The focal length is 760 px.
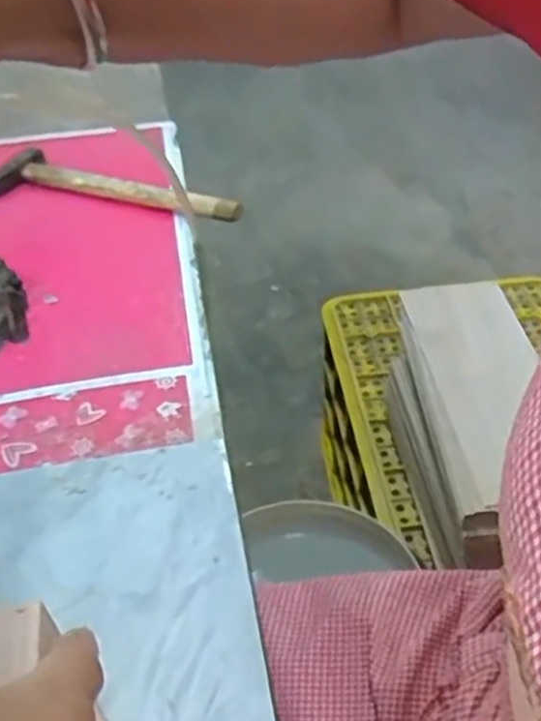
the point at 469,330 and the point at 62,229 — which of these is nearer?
the point at 62,229

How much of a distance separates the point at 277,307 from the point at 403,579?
1.252m

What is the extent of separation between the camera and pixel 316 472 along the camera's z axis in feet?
4.653

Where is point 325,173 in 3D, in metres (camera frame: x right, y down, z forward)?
(0.159, -0.516, 2.184)

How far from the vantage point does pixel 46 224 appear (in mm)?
719

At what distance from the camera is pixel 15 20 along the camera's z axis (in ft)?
0.919

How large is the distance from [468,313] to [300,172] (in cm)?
139.0

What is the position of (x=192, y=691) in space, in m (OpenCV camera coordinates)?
(-0.039, 0.166, 0.376)

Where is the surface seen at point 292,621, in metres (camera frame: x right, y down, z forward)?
(0.015, 0.175, 0.500)

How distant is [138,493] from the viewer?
0.473 m

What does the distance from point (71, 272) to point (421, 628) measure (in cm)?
40.8

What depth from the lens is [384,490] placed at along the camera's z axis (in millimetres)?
962

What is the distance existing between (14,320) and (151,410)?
155 mm

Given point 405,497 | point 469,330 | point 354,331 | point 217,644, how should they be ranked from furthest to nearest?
point 354,331 → point 405,497 → point 469,330 → point 217,644

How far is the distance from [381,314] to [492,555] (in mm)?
598

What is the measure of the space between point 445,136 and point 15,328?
215.5 cm

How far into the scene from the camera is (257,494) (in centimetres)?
135.2

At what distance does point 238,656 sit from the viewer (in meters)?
0.386

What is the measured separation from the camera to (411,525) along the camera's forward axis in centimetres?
91.3

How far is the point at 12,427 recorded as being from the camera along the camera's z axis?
540mm

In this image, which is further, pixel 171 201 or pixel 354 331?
pixel 354 331

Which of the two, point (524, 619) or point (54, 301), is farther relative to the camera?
point (54, 301)

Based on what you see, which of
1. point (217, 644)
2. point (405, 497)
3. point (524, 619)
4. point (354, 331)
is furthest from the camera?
point (354, 331)
